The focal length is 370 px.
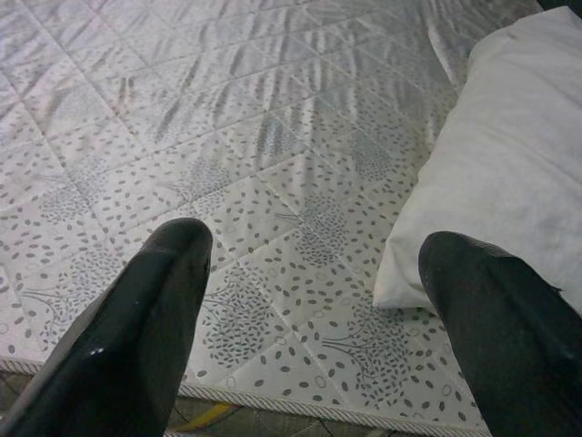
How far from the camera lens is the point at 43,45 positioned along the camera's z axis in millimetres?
623

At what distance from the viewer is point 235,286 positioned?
404 millimetres

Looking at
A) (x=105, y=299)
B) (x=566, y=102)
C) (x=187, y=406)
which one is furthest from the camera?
(x=566, y=102)

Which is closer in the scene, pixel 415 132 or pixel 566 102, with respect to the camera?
pixel 566 102

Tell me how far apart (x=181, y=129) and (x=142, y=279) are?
0.51 m

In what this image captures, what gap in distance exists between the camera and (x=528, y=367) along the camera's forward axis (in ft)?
0.20

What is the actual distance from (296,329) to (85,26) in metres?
0.67

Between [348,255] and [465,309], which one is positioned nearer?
[465,309]

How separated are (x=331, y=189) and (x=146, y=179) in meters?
0.24

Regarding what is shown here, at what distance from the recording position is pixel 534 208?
0.35 meters

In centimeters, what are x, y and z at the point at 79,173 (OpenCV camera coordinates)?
(-27.7, -5.7, 47.0)

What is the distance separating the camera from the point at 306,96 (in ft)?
2.05

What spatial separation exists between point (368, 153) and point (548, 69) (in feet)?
0.81

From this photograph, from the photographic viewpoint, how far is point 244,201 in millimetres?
474

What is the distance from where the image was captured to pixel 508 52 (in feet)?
1.75

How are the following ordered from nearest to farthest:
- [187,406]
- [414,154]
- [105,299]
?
[105,299], [187,406], [414,154]

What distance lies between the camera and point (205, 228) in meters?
0.10

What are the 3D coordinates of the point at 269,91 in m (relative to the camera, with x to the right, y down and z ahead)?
(-0.043, -0.213, 0.619)

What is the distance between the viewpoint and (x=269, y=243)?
44.1cm

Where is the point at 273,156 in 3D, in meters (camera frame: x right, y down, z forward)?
(-0.032, -0.089, 0.529)

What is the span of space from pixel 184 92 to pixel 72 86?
0.17 meters

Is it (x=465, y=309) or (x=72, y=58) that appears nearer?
(x=465, y=309)

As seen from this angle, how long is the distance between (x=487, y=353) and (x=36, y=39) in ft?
2.66
